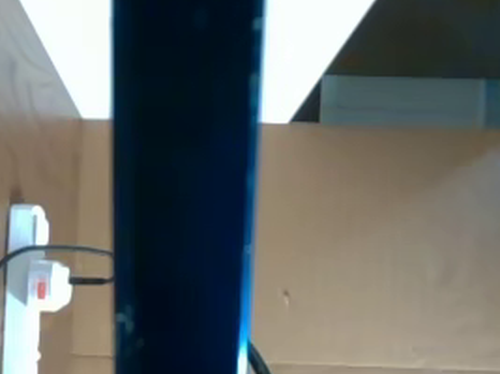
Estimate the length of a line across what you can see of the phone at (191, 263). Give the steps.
Physical size ≈ 1.2 cm
Edges: (115, 263), (250, 263)
Size in pixels = 250 - 115 = 135 px
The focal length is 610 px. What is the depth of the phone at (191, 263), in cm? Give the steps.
Depth = focal length · physical size / size in pixels = 610 · 1.2 / 135 = 5.4 cm
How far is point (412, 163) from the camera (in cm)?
100.4
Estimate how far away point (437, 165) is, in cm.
100.3
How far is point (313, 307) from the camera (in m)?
1.011
